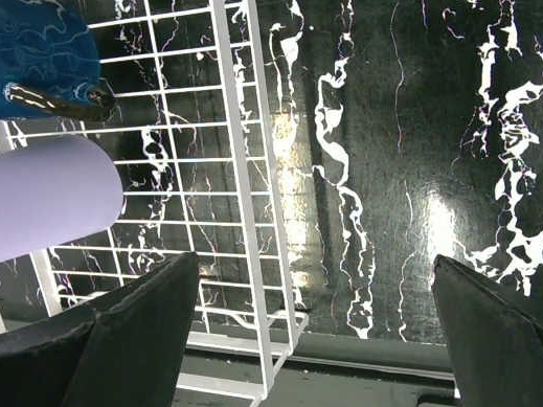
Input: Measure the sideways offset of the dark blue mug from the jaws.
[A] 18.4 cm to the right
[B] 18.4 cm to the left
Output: B
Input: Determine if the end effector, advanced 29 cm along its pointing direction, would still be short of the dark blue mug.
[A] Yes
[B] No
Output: B
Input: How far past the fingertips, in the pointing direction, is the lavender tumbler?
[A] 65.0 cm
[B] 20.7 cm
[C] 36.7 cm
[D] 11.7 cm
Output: D
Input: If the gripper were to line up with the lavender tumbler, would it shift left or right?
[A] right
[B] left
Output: B
